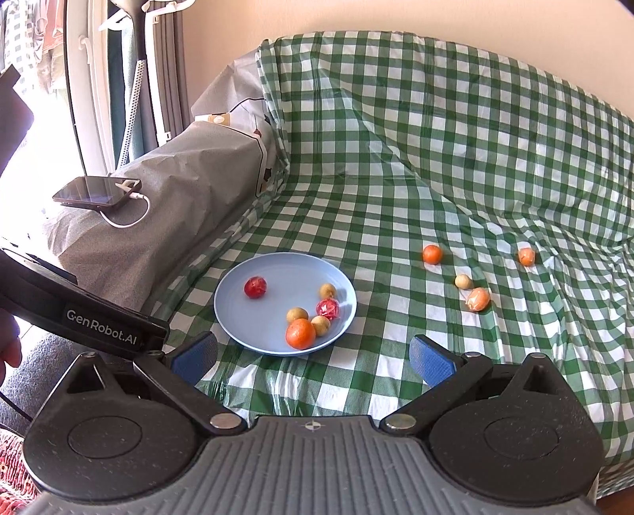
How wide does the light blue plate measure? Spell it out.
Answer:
Nineteen centimetres.
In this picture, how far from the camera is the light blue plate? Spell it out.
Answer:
Thirty-nine centimetres.
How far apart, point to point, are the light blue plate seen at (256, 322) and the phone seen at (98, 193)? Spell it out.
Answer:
Thirty centimetres.
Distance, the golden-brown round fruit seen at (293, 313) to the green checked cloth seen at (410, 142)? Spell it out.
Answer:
Fifty-two centimetres.
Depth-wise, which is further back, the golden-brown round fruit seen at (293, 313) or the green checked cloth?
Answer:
The green checked cloth.
